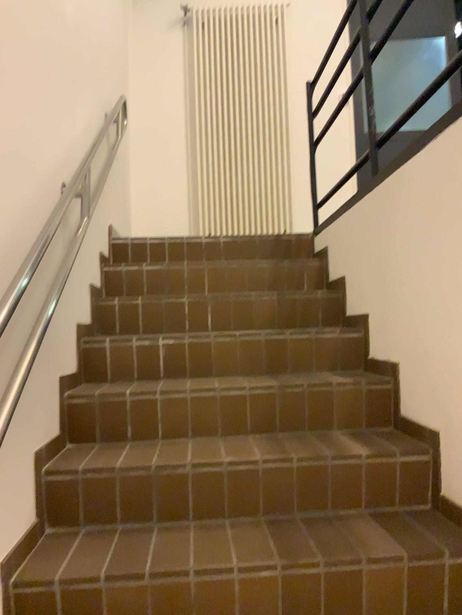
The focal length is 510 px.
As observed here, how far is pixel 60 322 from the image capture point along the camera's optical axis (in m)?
1.83

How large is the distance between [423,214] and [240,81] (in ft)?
10.1

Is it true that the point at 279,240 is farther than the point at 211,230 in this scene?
No

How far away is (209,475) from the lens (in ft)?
4.98

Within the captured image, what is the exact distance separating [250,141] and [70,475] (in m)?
3.27

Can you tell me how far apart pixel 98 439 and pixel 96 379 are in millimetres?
374

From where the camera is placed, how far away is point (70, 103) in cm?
204

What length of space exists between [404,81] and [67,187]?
3.65 metres

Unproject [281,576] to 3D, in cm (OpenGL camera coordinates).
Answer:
(12, -67, -124)

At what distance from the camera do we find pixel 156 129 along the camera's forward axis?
4.25 m

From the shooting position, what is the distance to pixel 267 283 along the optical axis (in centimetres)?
267

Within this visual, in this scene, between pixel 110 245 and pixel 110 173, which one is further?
pixel 110 173

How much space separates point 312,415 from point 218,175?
274 cm

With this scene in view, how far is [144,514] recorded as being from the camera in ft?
4.93

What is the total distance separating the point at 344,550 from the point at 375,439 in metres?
0.47

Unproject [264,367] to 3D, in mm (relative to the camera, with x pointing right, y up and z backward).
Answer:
(140, -271, -2078)

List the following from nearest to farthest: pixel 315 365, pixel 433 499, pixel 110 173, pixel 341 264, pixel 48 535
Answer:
pixel 48 535
pixel 433 499
pixel 315 365
pixel 341 264
pixel 110 173

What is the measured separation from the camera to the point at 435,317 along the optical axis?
153 cm

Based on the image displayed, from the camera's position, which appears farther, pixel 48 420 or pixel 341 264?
pixel 341 264

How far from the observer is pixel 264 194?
4.11 metres

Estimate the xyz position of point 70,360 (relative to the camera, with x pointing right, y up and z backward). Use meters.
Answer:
(-0.59, -0.22, -1.91)

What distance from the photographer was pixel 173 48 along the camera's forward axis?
4281 millimetres

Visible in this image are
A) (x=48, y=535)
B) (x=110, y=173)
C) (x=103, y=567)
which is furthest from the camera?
(x=110, y=173)
